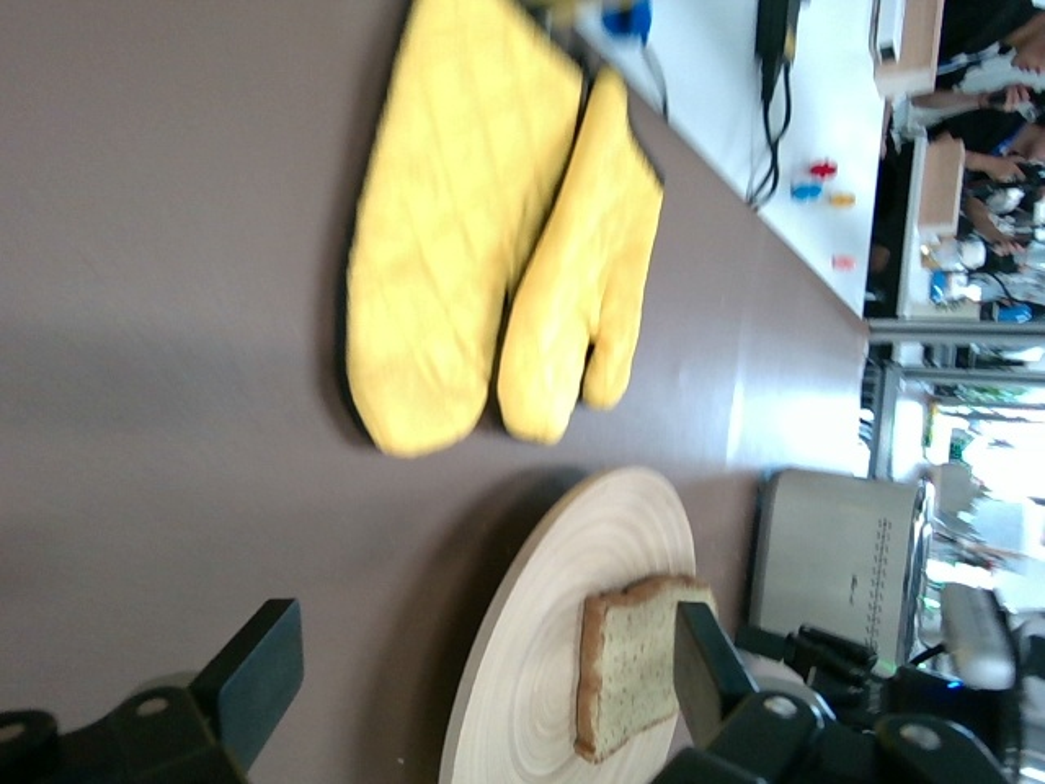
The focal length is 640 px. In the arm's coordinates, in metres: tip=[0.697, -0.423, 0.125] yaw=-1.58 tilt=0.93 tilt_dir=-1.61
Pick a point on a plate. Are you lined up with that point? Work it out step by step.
Plate: pixel (549, 655)
Going straight down, the gripper lands at: (229, 542)
Gap right in the image ≈ 0.188 m
Gap up in the image ≈ -0.125 m
Image right, in the arm's axes = (cos(yaw), sin(yaw)) = (cos(-1.58), sin(-1.58)) = (-0.009, -1.000)
Image up, in the arm's axes = (-sin(yaw), cos(yaw)) = (1.000, -0.009)
Move = gap right × image right + gap up × image up = 0.188 × (-0.009, -1.000) + (-0.125) × (1.000, -0.009) = (-0.127, -0.187) m
Target = tip + move = (0.697, -0.423) + (-0.127, -0.187) = (0.570, -0.610) m
Length of the move = √((-0.127)² + (-0.187)²) = 0.226 m
Lined up (within 0.02 m)? 0.226 ≥ 0.02, so no
